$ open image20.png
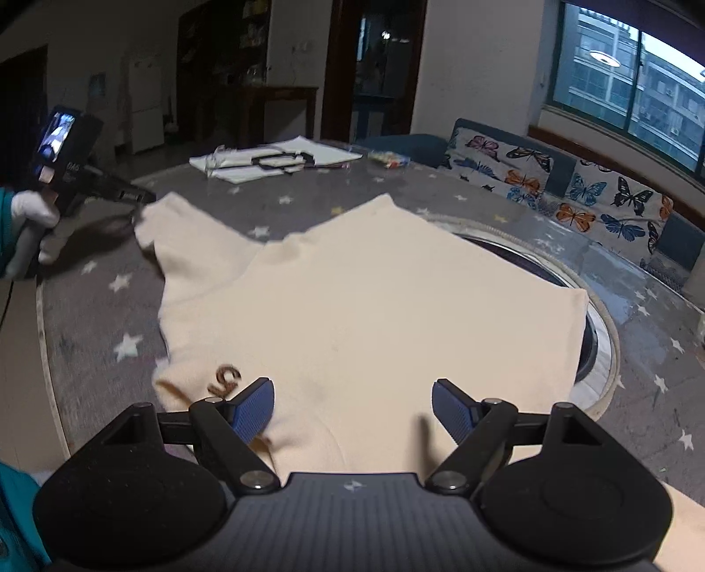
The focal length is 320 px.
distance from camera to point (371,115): 3.17m
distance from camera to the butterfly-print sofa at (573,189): 1.39m
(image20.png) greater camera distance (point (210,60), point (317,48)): point (210,60)
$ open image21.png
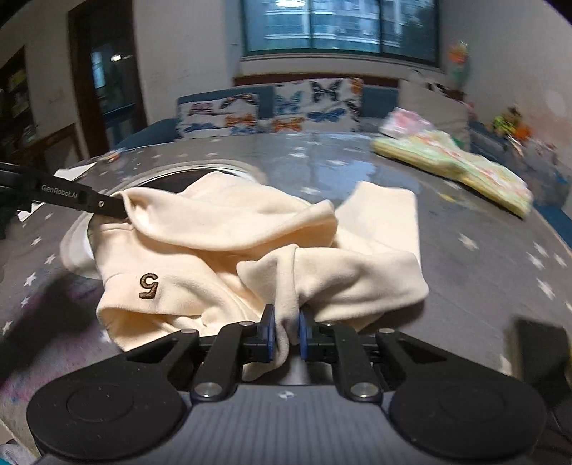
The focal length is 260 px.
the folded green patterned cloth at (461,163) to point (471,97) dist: 2.21m
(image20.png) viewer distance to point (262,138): 3.05m
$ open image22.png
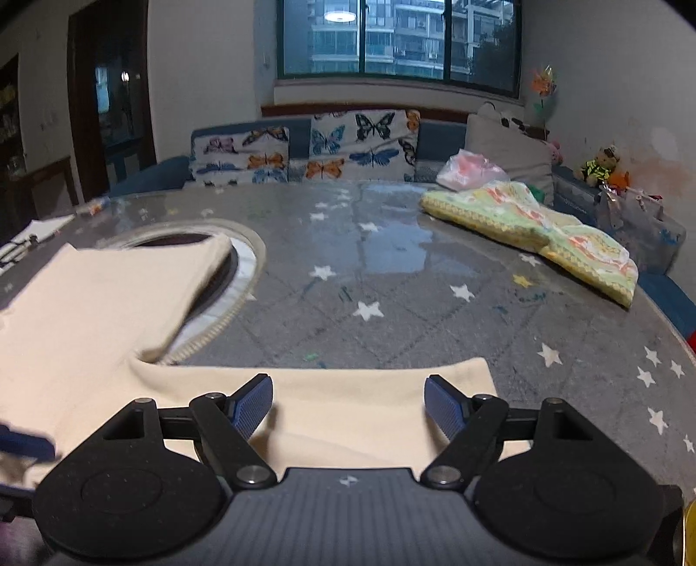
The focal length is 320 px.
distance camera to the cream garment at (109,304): 0.25m
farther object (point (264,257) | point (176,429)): point (264,257)
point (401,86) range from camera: 2.08m
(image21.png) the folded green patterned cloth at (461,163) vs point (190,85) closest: the folded green patterned cloth at (461,163)
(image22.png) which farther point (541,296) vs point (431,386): point (541,296)
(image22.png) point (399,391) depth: 0.17m
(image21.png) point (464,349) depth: 0.15m
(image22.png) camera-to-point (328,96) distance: 2.13m
